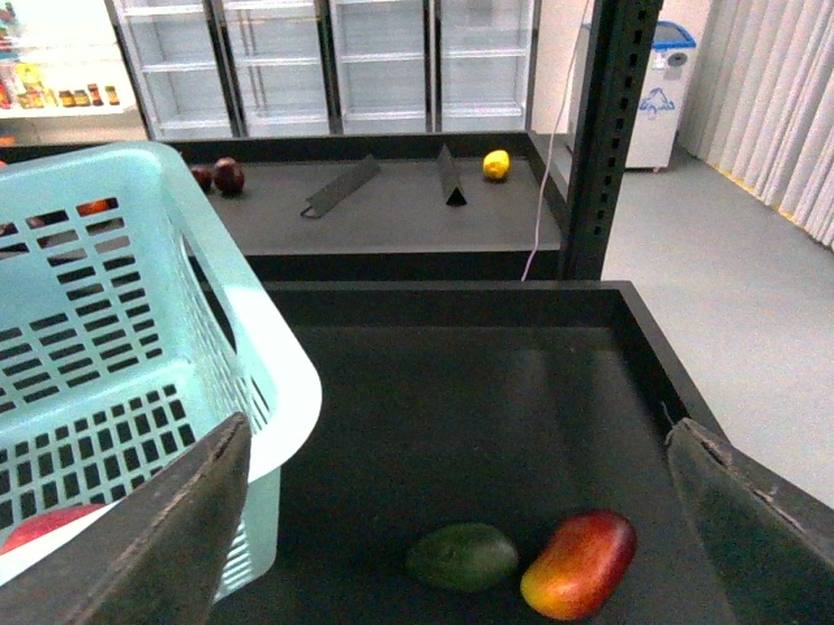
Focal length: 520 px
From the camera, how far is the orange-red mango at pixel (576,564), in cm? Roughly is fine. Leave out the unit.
43

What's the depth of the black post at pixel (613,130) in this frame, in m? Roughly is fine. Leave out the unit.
0.68

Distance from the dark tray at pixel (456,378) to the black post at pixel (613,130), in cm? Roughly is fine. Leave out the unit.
39

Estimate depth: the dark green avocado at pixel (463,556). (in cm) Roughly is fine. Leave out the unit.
45

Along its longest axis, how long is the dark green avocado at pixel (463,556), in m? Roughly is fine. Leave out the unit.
0.10

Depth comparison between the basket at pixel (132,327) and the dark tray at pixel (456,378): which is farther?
dark tray

